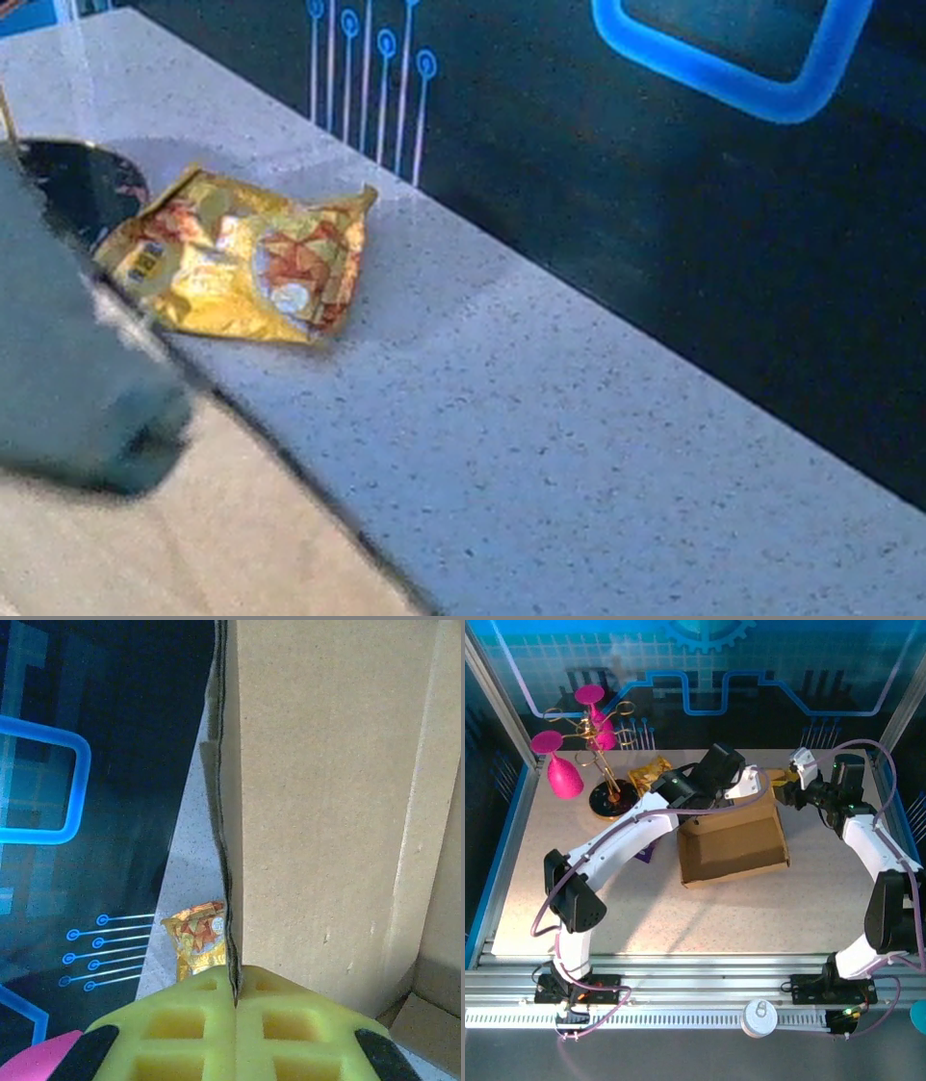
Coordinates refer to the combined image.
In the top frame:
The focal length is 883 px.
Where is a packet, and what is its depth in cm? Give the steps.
Position in the image: (240, 262)
Endpoints: (108, 239), (359, 272)
Apparent size = sqrt((359 - 108)^2 + (272 - 239)^2) = 253 px
True size ≈ 14.3 cm
Depth = focal length * true size / apparent size = 883 * 14.3 / 253 = 49.9 cm
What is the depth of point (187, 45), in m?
0.73
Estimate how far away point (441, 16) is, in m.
0.51
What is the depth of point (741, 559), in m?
0.40
